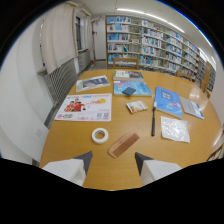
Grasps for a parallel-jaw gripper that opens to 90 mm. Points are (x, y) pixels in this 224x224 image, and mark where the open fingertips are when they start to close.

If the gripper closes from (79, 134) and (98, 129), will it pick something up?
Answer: No

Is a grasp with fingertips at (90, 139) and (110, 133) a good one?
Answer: Yes

